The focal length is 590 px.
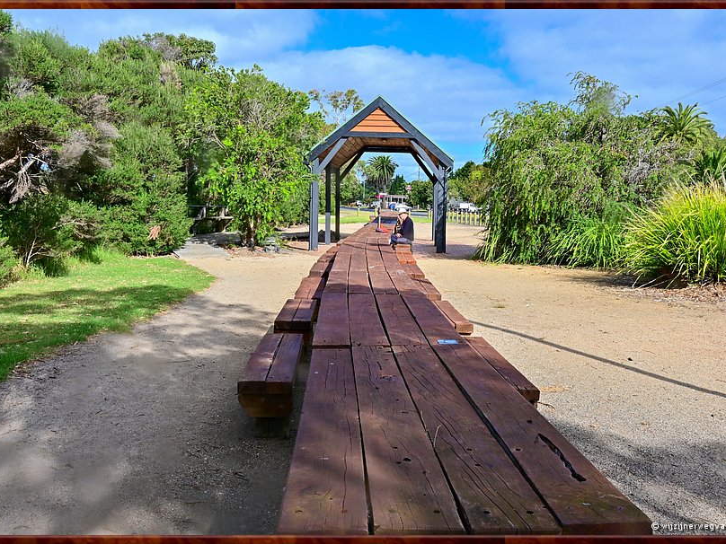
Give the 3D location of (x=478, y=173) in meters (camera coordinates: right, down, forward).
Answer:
(3.29, -2.80, 16.73)

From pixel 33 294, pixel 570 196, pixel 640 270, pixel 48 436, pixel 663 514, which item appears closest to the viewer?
pixel 663 514

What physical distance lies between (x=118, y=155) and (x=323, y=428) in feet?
45.4

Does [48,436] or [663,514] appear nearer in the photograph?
[663,514]

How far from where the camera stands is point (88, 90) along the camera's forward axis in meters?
14.4

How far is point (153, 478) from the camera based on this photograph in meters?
3.16

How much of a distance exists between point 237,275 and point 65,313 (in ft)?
16.8

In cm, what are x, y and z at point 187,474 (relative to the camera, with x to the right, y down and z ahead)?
(-96, 110, 322)

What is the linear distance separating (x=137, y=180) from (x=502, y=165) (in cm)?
923

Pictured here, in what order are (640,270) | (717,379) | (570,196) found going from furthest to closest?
(570,196)
(640,270)
(717,379)

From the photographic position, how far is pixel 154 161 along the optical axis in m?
15.3

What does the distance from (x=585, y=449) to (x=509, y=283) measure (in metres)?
8.24

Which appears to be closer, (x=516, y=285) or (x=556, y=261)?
(x=516, y=285)

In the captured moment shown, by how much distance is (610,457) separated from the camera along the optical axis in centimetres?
343

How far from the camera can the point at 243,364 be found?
545cm

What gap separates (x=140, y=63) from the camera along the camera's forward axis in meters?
23.6

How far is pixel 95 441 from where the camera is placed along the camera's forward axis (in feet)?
12.0

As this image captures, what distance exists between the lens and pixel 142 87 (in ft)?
63.8

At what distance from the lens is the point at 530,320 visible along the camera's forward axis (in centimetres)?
782

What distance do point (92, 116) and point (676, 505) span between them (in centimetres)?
1452

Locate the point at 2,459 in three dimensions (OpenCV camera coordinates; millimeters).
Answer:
(-2049, 1065, 3371)

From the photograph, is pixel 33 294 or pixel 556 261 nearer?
pixel 33 294

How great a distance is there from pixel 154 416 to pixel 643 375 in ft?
13.4
